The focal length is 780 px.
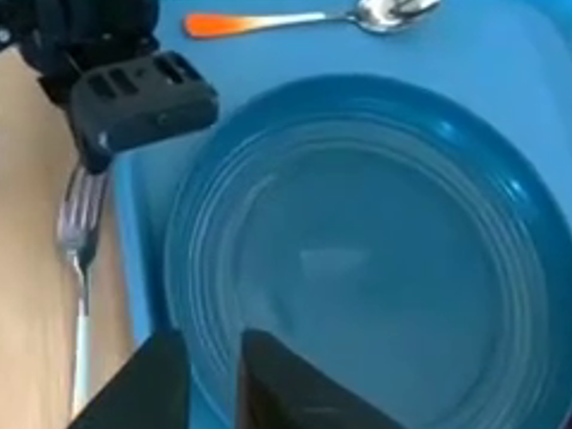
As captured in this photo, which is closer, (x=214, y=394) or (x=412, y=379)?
(x=214, y=394)

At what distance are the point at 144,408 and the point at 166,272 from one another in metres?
0.329

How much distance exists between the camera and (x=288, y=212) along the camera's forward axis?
46.4 cm

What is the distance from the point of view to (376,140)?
19.61 inches

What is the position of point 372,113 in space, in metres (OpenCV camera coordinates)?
(0.049, -0.061, 0.497)

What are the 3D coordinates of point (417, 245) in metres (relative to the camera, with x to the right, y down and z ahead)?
(0.074, 0.019, 0.485)

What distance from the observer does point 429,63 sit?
0.547m

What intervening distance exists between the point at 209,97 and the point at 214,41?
185mm

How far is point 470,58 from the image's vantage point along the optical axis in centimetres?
55.9

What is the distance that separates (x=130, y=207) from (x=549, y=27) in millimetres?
336

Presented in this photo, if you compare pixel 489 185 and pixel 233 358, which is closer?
pixel 233 358

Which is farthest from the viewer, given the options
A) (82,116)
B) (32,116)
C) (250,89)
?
(250,89)

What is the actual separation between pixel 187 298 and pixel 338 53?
0.205 m

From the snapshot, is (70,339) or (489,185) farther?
(489,185)

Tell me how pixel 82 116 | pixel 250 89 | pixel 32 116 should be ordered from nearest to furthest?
pixel 82 116
pixel 32 116
pixel 250 89

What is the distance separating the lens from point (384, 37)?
0.543 meters

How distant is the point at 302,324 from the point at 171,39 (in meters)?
0.195

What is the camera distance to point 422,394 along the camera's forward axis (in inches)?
17.63

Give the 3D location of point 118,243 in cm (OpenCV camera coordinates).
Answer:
(-9.4, 1.6, 42.9)

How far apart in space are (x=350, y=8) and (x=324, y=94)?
8.9 centimetres

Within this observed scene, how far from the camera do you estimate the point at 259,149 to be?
0.467 metres

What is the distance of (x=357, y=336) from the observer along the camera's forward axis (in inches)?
17.66

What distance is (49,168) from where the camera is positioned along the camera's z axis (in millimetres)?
434
